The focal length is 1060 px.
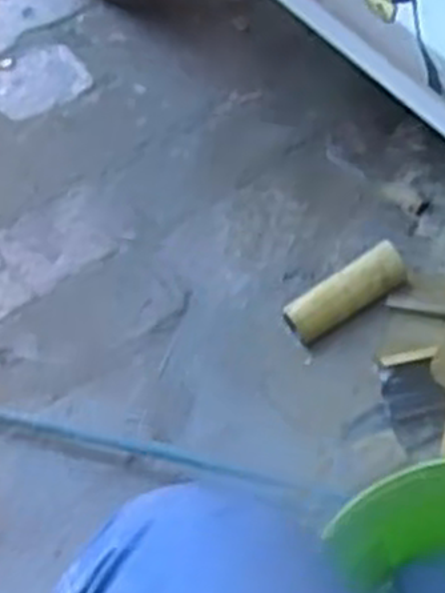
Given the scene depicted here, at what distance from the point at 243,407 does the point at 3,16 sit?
0.666m

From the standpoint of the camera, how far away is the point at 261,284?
1.170 metres

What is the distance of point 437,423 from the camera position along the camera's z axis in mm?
1055

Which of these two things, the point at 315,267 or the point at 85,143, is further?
the point at 85,143

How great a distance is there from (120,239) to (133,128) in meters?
0.160

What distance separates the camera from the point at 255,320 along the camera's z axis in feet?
3.757

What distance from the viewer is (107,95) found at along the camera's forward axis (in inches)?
53.17

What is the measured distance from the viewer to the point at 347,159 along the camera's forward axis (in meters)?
1.235

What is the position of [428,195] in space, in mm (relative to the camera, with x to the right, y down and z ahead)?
(236, -116, 1193)

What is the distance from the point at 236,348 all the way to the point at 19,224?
32.0 centimetres

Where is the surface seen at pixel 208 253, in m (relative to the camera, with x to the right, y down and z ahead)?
(-0.015, -0.048, 1.202)

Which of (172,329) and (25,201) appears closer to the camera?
(172,329)

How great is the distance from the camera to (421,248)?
116.7 cm

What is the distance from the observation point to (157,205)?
1.251m

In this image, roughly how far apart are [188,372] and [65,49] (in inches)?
20.26

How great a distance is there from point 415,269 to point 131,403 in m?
0.338

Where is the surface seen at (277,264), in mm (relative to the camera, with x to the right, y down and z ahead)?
(62, -36, 1181)

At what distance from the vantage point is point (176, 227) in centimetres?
123.1

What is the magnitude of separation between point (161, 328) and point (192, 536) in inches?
23.69

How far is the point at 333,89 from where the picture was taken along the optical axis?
4.204 ft
